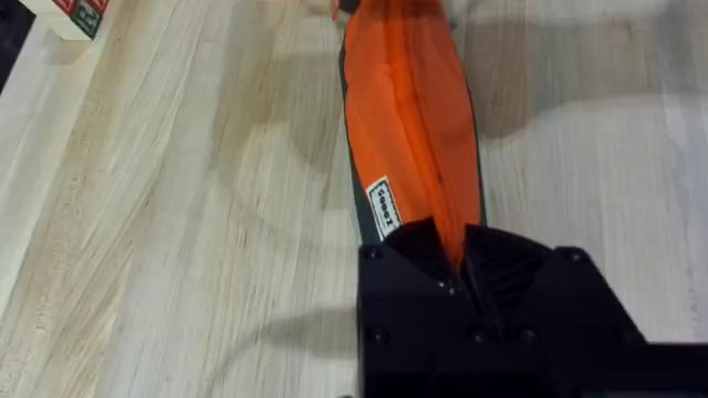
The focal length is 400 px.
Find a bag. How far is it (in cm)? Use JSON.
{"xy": [409, 105], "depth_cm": 20.7}
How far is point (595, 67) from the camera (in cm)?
30.1
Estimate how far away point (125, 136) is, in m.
0.337
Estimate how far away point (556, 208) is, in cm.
27.0
